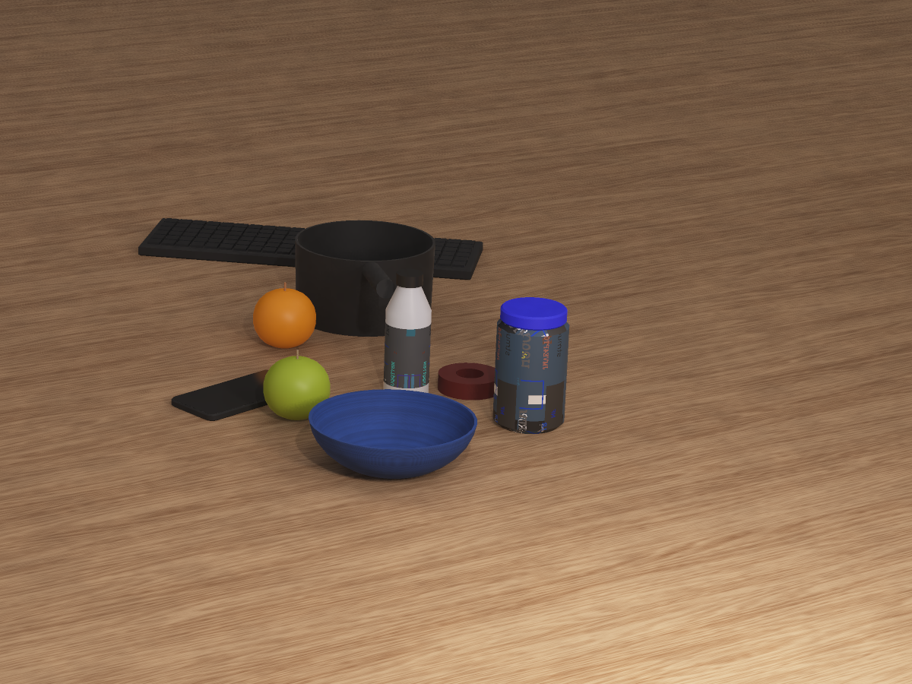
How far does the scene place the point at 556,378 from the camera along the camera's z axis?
113.13 inches

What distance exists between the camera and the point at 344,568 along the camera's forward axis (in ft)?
8.320

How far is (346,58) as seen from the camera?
4.536 meters

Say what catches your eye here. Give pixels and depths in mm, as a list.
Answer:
- jar (530, 365): 2857 mm
- phone (224, 397): 2937 mm

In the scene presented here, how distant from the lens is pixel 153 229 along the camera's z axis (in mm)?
3508

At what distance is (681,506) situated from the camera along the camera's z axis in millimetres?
2712

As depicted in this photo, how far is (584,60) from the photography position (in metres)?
4.593

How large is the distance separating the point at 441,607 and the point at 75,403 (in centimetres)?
64.3

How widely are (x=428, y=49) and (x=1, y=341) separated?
167.0 cm

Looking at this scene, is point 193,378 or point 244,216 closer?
point 193,378

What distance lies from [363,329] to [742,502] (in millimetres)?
626

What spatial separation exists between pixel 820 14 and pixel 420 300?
2.276m

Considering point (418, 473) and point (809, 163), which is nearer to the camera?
point (418, 473)

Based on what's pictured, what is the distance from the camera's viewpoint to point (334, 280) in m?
3.156

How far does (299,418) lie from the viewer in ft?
9.469

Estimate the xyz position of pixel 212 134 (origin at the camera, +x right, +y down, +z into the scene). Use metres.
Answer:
(-0.370, -0.315, 4.033)

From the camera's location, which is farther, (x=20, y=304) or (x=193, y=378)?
(x=20, y=304)

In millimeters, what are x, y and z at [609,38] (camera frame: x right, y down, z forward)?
(276, -544, 4765)
